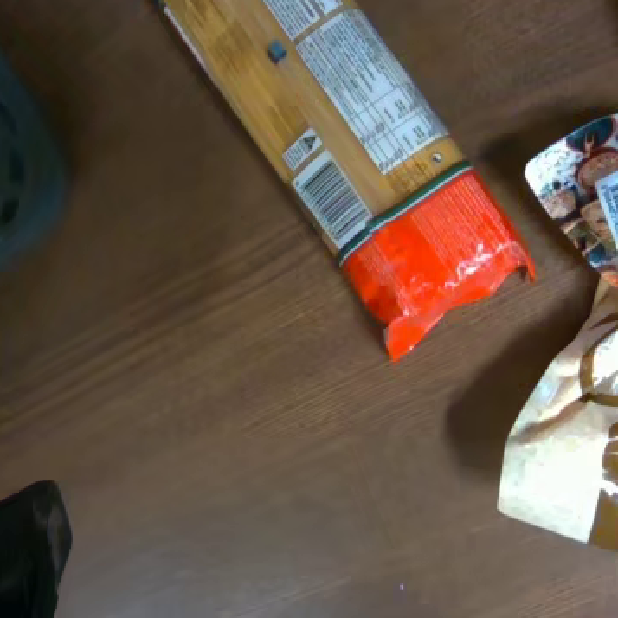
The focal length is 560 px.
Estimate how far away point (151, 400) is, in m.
0.355
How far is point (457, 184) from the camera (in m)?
0.272
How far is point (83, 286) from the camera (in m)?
0.361
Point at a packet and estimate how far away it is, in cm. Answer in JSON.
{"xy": [307, 73], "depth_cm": 28.3}
